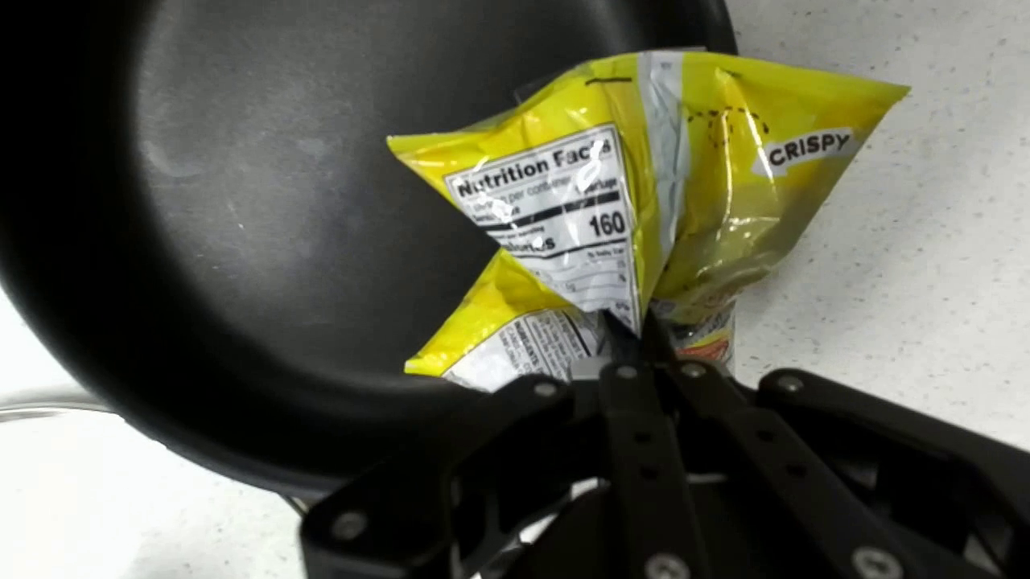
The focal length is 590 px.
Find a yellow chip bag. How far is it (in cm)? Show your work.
Pixel: (635, 193)
Edges: (633, 53), (669, 321)
Size in the image = sqrt((669 - 633)^2 + (321 - 53)^2) = 270 px
Physical size ≈ 7.0 cm
Depth = focal length * physical size / size in the image = 590 * 7.0 / 270 = 15.3 cm
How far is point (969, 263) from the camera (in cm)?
29.8
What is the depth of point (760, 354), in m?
0.307
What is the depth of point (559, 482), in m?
0.123
